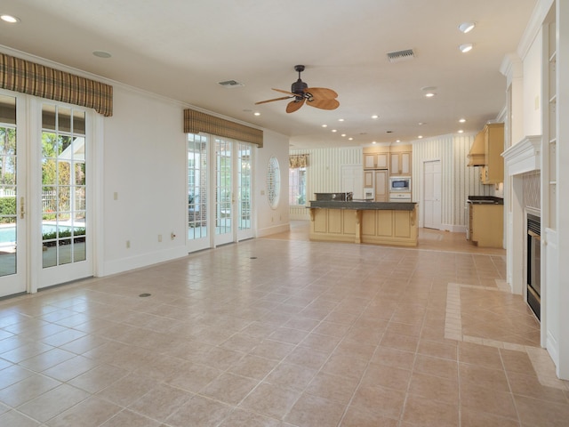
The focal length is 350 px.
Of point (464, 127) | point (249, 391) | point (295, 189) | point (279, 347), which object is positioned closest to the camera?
point (249, 391)

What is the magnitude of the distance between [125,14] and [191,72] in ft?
5.23

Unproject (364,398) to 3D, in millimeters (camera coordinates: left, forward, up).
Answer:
(-469, 2057, -1081)

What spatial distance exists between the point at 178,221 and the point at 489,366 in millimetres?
5362

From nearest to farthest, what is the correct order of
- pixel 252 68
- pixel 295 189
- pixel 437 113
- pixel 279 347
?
pixel 279 347
pixel 252 68
pixel 437 113
pixel 295 189

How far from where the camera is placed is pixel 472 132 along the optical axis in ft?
31.8

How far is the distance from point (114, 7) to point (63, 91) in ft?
6.01

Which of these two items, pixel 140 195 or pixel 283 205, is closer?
pixel 140 195

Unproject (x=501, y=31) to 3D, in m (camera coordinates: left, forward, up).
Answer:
(-2.22, 3.61, 1.86)

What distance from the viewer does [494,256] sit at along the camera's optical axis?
6.38 m

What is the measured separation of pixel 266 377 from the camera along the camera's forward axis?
90.5 inches

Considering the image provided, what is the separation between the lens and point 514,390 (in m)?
2.13

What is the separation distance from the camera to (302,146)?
1262 centimetres

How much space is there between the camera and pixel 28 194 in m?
4.22

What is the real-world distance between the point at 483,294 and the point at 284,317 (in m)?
2.42

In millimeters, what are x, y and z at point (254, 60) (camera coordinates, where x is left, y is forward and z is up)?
(368, 4359, 1885)

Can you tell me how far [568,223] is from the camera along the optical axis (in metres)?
2.26

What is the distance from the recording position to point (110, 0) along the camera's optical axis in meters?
2.98

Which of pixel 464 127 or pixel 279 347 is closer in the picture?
pixel 279 347

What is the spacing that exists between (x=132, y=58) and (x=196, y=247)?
12.5 feet

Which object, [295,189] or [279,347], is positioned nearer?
[279,347]

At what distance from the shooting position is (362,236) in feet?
27.2

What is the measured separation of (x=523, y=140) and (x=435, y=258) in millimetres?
3704
